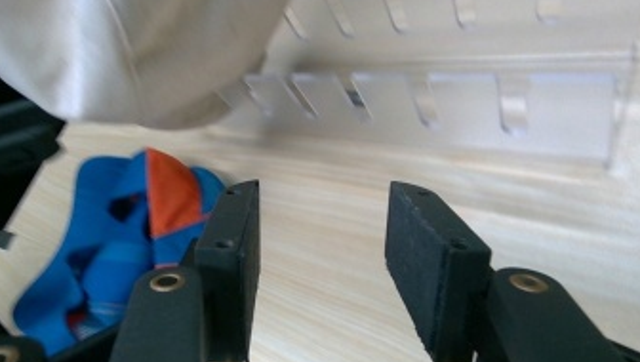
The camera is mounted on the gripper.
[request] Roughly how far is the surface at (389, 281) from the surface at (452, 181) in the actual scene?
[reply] 0.064 m.
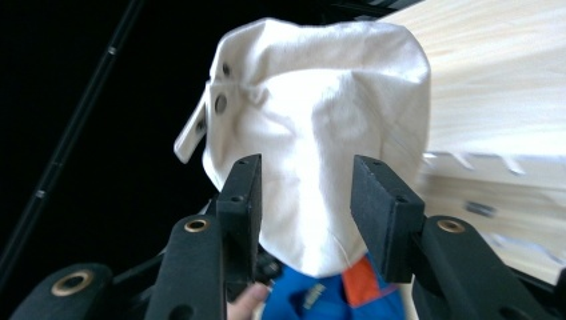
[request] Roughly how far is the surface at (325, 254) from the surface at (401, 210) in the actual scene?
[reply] 0.138 m.
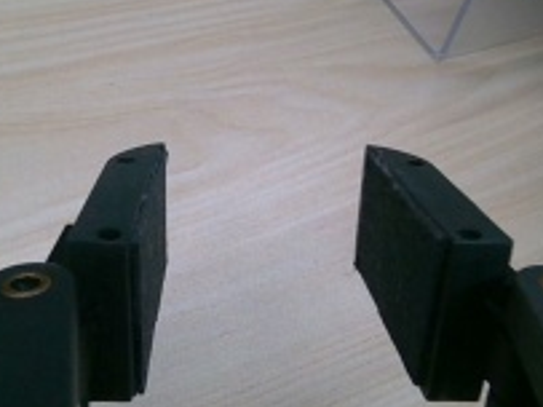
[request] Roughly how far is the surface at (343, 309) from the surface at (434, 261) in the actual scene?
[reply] 0.088 m.
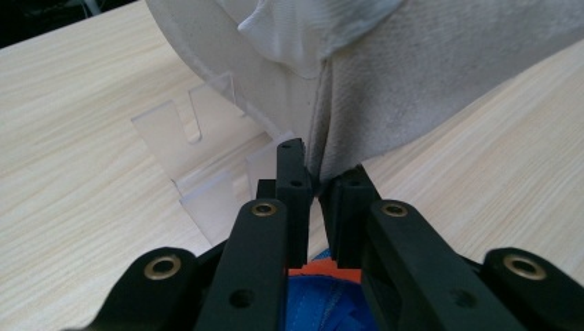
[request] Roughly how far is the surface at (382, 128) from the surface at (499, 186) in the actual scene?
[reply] 0.170 m.
